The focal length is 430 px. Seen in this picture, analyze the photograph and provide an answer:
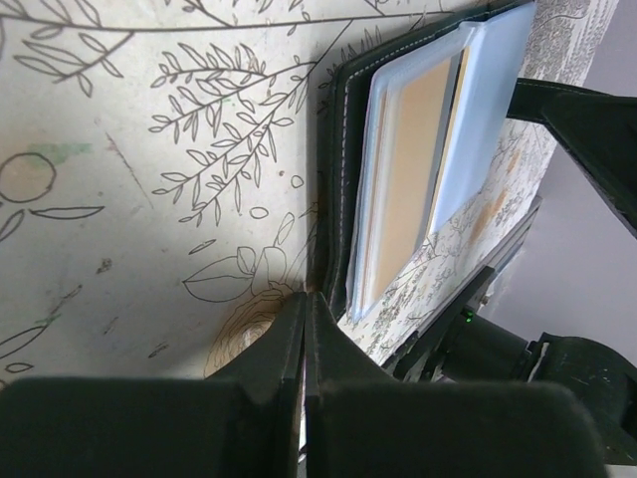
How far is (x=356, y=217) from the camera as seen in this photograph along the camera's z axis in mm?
141

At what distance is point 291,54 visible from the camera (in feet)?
0.32

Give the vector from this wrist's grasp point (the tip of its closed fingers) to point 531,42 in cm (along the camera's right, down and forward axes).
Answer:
(12.7, -13.3, 9.7)

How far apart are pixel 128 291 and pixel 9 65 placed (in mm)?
47

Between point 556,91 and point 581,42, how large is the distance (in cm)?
20.7

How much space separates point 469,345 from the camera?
0.36 m

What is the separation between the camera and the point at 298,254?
13.9cm

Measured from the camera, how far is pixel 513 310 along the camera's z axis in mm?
669

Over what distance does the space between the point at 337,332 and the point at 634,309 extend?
0.63 meters

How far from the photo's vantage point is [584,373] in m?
0.31

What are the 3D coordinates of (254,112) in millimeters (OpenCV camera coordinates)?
(-15, -29, 96)

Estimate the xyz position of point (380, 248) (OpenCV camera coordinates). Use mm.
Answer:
(23, 4, 159)

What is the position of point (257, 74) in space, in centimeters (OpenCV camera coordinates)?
(-1.3, -3.6, 9.2)

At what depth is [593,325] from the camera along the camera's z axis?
60.4 centimetres

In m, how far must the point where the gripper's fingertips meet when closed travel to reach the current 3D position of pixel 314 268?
0.01

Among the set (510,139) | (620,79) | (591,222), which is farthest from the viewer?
(591,222)

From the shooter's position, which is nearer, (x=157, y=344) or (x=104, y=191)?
(x=104, y=191)

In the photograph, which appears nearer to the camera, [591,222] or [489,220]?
[489,220]

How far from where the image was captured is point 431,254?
26.7cm

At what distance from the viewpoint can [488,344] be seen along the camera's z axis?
359 millimetres

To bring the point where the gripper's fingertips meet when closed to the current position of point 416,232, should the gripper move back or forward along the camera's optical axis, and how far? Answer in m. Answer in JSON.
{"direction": "forward", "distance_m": 0.033}

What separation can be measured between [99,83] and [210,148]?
0.090 ft

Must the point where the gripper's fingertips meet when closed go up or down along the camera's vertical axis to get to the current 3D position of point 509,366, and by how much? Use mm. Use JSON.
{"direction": "down", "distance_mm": 83}

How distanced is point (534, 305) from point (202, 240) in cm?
65.6

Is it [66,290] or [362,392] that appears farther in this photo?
[66,290]

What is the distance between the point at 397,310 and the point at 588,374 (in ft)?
0.55

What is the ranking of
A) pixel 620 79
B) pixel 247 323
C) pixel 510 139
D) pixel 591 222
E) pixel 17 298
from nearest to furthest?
pixel 17 298, pixel 247 323, pixel 510 139, pixel 620 79, pixel 591 222
